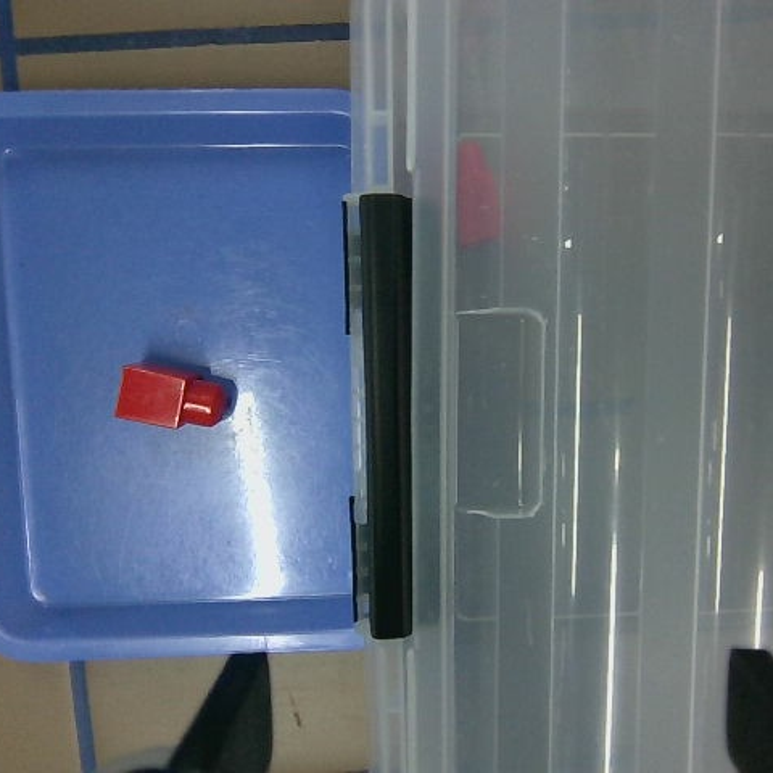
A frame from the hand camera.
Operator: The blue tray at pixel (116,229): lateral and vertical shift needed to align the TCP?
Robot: 21.1 centimeters left / 12.3 centimeters up.
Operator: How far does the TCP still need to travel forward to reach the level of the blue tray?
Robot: ~30.4 centimeters.
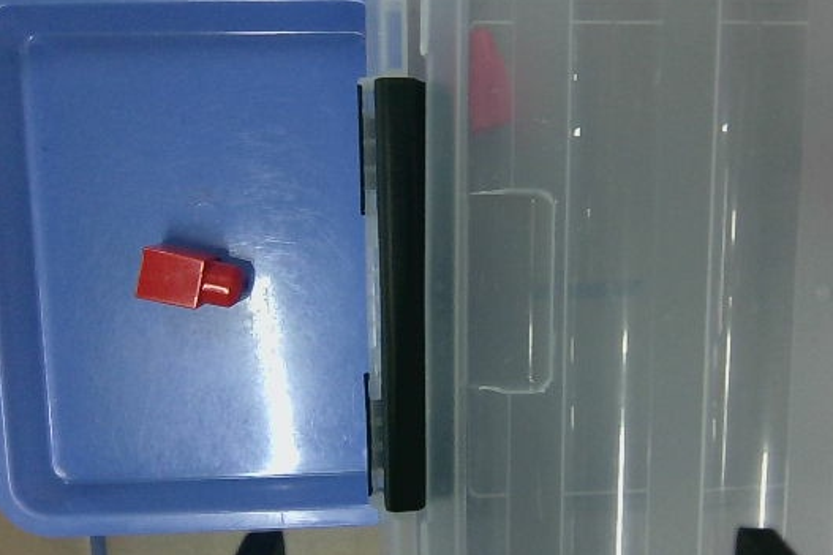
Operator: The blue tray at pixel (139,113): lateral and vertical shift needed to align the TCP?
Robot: 20.9 centimeters left / 12.5 centimeters up.
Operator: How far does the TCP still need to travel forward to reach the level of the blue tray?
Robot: ~30.7 centimeters.
